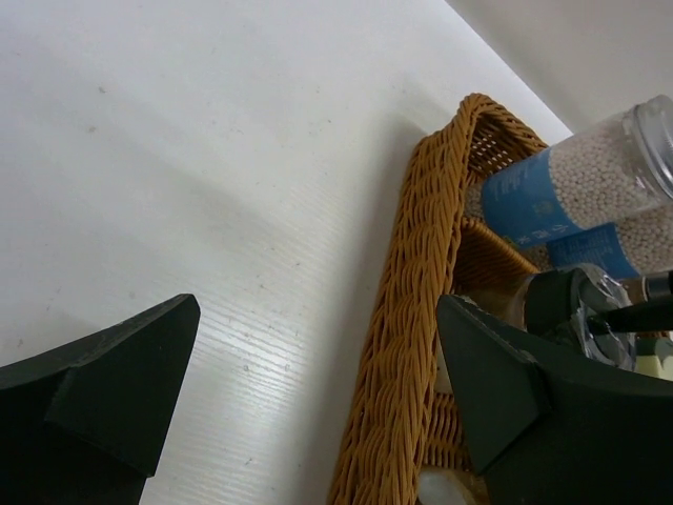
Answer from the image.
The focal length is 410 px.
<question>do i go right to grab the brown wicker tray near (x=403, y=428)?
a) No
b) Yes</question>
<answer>b) Yes</answer>
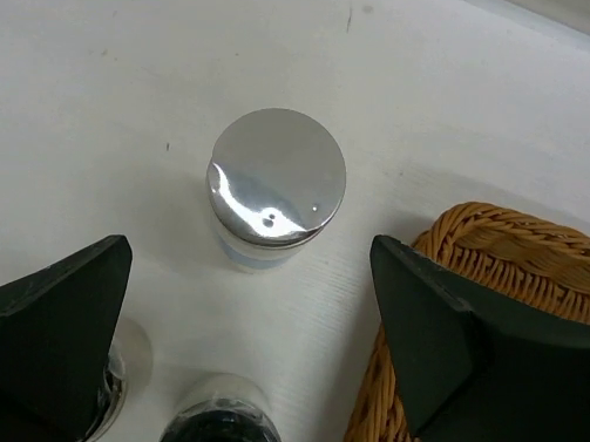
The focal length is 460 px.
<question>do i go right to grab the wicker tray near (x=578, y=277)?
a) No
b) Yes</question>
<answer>b) Yes</answer>
